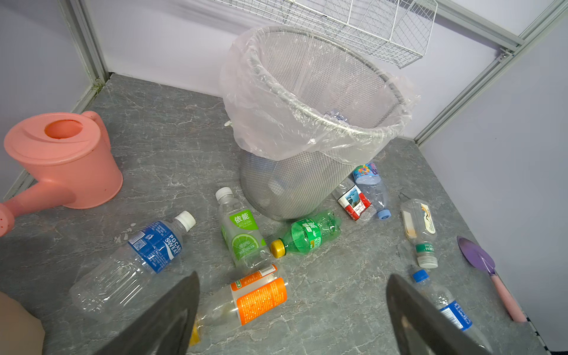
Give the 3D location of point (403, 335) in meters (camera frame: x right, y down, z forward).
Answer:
(0.048, 0.061, 0.082)

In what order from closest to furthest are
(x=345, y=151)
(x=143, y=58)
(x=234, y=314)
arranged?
(x=345, y=151) < (x=234, y=314) < (x=143, y=58)

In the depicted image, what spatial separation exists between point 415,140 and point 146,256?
1.03 metres

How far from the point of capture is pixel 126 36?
19.83 inches

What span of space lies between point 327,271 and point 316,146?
288mm

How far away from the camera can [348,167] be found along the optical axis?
12.15 inches

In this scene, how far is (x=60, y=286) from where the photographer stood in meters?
0.28

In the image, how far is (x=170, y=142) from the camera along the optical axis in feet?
1.56

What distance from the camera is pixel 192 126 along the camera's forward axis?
525mm

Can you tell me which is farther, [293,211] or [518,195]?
[518,195]

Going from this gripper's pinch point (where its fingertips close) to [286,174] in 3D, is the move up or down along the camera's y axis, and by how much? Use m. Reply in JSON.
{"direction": "up", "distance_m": 0.051}

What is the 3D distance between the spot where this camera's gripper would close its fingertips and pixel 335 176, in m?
0.25

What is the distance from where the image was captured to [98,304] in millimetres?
247

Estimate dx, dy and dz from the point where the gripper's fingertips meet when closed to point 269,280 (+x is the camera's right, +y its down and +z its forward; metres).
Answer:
(-0.028, 0.106, 0.220)

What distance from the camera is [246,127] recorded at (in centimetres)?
26.4

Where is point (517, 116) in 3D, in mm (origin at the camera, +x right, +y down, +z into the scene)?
(715, -169, 614)

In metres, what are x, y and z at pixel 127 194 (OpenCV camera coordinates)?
(-0.303, 0.035, 0.380)

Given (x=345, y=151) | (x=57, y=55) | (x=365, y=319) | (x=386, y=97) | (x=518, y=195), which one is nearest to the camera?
(x=345, y=151)

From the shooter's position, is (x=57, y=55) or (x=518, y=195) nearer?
(x=57, y=55)

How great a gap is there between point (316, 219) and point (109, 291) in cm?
33.6

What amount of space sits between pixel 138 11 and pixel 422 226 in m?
0.86

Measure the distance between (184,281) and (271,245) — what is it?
306 millimetres

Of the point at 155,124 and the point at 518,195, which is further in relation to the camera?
the point at 518,195

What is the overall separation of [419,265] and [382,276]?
124 mm

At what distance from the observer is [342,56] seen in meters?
0.40

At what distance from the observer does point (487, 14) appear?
560mm

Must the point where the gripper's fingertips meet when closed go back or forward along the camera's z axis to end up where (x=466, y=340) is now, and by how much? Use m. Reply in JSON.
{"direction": "back", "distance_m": 0.036}
